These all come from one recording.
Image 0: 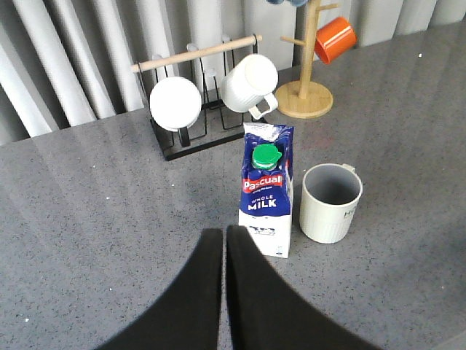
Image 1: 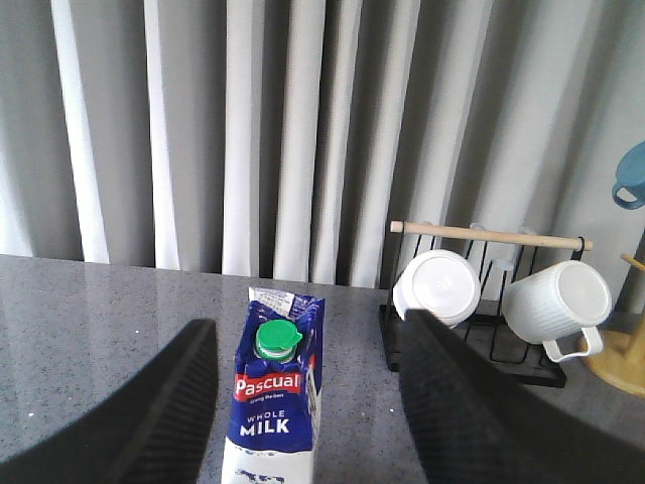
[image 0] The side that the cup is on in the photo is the right.
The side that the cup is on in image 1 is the right.
